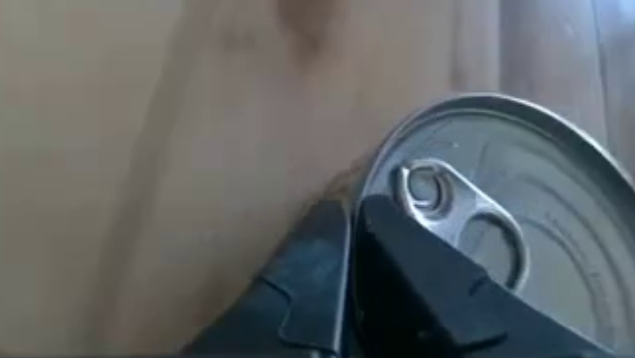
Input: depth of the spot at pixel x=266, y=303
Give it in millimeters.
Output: 70 millimeters
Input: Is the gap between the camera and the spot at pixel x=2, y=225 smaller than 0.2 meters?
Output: yes
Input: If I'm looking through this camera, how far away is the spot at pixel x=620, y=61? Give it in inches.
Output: 8.8 inches
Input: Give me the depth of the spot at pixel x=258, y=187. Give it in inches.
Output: 5.5 inches
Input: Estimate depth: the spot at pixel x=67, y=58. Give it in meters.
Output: 0.128 meters
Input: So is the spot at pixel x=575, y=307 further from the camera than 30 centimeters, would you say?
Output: no
